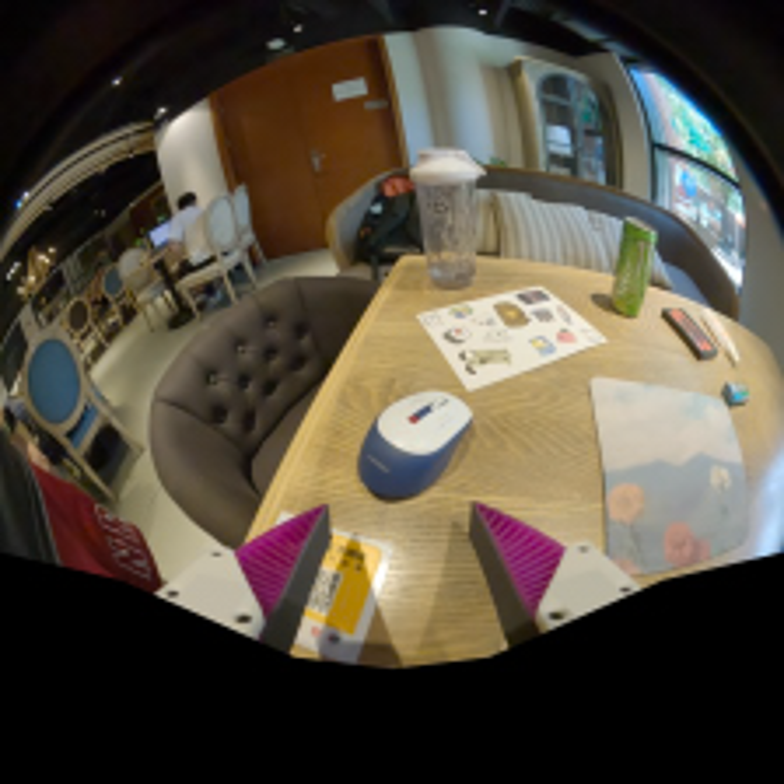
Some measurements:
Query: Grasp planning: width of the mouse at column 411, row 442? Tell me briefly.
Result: To grasp the mouse at column 411, row 442, the gripper must open about 2.5 inches.
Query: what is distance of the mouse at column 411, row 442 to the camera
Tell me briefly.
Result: The mouse at column 411, row 442 has a depth from the camera of 9.1 inches.
